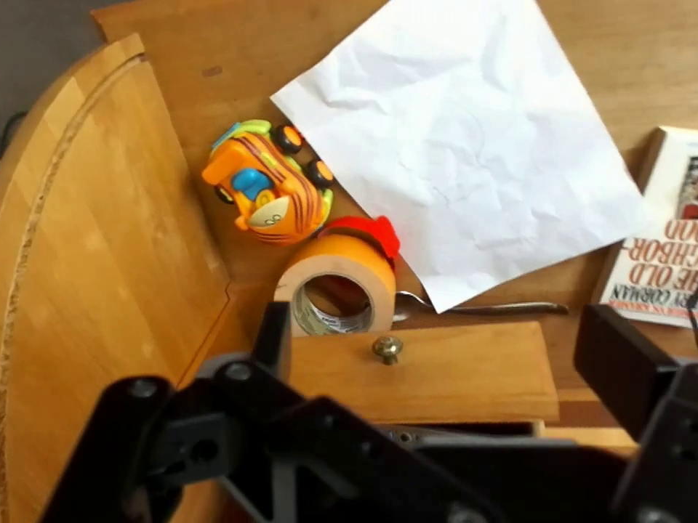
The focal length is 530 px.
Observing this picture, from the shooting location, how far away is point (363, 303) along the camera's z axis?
1.822 feet

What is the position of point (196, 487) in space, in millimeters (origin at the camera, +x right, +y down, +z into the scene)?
(-136, 201, 469)

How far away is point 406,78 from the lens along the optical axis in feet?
1.441

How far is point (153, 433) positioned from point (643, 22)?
0.450 metres

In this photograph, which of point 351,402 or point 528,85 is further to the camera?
point 528,85

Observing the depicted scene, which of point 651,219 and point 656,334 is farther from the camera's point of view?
point 656,334

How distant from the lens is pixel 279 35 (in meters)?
0.449

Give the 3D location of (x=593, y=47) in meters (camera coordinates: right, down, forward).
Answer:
(0.187, -0.164, 0.417)

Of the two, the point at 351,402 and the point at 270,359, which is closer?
the point at 270,359

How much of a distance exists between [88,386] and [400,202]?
11.79 inches

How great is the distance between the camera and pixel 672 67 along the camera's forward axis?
1.372 ft

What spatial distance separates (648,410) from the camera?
0.128 metres

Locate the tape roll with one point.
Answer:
(342, 264)

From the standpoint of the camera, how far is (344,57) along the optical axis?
1.430 feet

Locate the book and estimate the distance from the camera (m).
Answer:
[691,225], 0.471 m

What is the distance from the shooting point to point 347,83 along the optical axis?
44.6cm

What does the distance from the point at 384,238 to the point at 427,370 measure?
178mm

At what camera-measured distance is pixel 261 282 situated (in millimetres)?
597

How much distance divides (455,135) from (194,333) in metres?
0.307
